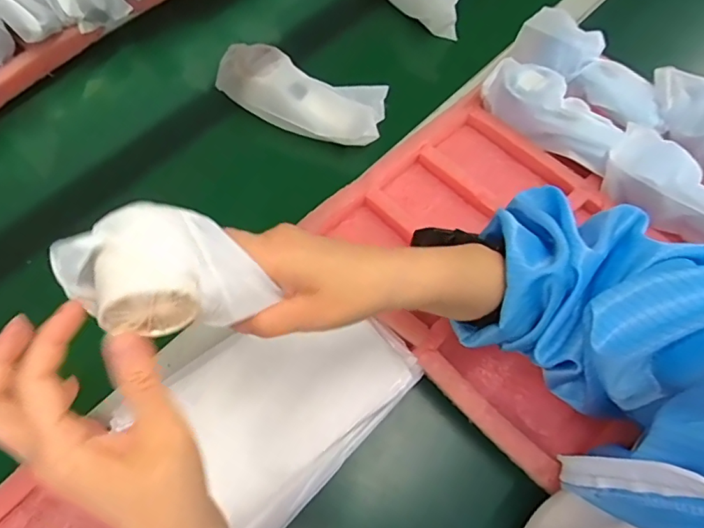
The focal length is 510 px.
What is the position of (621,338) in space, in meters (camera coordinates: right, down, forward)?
(0.167, 0.047, 0.336)

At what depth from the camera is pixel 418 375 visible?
45.0 centimetres

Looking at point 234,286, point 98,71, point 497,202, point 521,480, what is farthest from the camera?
point 98,71

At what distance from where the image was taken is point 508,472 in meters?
0.446

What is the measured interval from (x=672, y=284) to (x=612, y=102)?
12.56 inches

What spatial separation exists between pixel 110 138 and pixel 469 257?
554 mm

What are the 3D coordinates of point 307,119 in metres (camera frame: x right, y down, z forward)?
(-0.051, -0.162, 0.570)

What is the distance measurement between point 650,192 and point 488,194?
0.147 metres

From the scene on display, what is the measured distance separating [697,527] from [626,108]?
44.5 cm

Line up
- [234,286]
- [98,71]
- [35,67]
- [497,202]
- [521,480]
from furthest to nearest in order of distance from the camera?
1. [98,71]
2. [35,67]
3. [497,202]
4. [521,480]
5. [234,286]

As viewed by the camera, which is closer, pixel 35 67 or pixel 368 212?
pixel 368 212

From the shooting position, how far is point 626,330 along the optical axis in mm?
334

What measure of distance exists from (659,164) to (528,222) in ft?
0.616

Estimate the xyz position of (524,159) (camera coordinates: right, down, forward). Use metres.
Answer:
(0.184, -0.113, 0.573)

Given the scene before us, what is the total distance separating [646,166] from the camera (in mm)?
521

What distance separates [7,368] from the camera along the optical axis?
0.815ft

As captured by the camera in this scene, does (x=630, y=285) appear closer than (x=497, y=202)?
Yes

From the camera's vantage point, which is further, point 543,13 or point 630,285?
point 543,13

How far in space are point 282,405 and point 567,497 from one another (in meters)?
0.216

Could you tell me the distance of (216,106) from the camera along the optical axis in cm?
62.1

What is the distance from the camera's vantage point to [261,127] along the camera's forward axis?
63.5 centimetres

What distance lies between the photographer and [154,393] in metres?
0.233

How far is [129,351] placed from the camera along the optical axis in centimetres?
23.0
